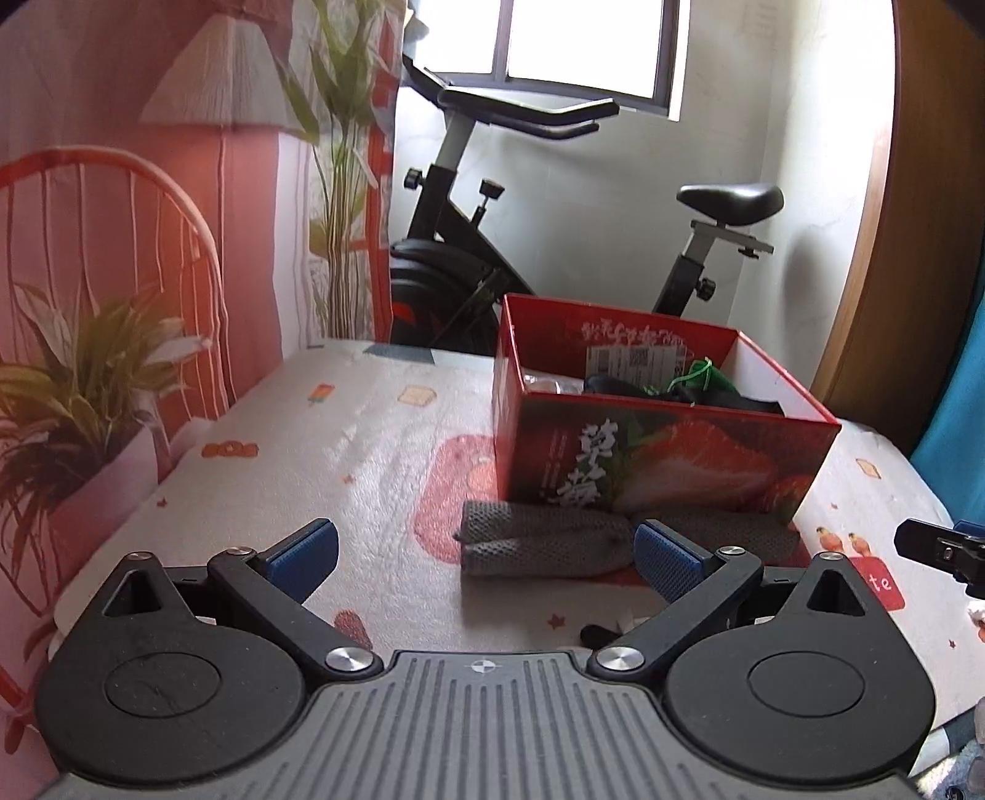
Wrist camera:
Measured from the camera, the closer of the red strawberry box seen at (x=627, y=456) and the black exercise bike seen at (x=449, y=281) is the red strawberry box.
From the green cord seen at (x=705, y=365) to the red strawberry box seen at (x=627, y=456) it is 200 millimeters.
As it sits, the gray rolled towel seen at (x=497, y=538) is 39 millimeters tall.
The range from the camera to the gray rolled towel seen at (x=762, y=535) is 339 millimeters.
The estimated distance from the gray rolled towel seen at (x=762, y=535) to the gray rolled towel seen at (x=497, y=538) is 233 millimeters.
